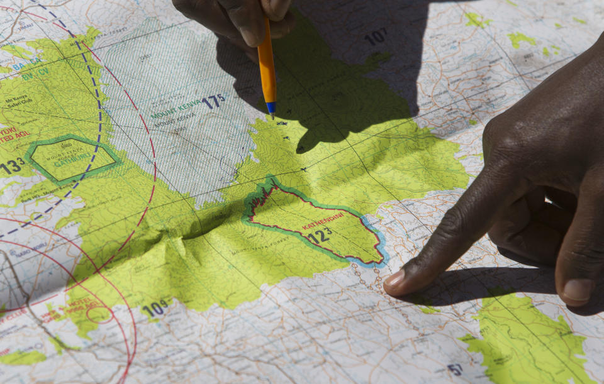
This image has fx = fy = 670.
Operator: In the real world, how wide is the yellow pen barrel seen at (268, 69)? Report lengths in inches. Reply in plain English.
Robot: The breadth of the yellow pen barrel seen at (268, 69) is about 0.3 inches.
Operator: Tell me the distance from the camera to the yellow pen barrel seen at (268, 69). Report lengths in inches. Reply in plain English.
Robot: The camera sees the yellow pen barrel seen at (268, 69) at a depth of 15.4 inches.
